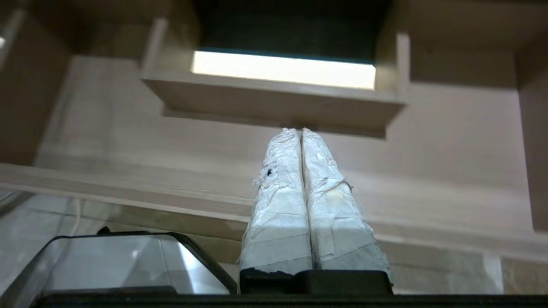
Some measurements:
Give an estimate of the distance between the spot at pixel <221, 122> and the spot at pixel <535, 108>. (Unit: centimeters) Approximately 54.8 cm.
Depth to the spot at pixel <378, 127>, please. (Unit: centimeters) Approximately 49.7 cm.
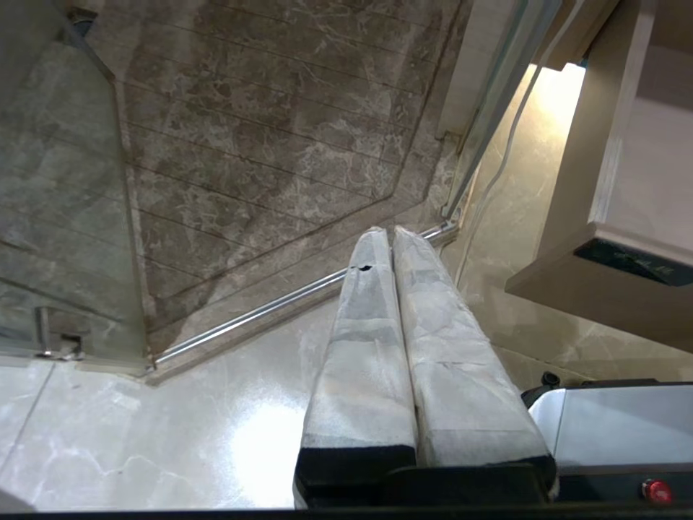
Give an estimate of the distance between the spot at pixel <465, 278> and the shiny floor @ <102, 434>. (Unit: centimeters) Approximately 65.3 cm.
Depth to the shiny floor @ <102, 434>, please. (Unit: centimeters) Approximately 74.6 cm.
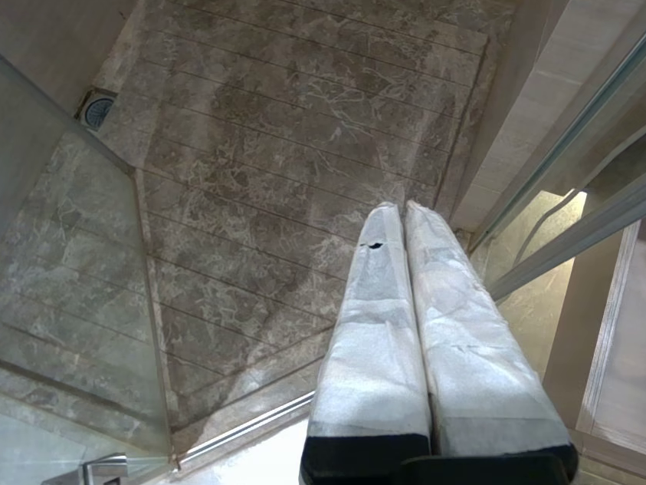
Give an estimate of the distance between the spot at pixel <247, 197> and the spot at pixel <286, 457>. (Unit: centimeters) Approximately 48.4 cm.
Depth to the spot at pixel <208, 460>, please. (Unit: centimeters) Approximately 86.5 cm.
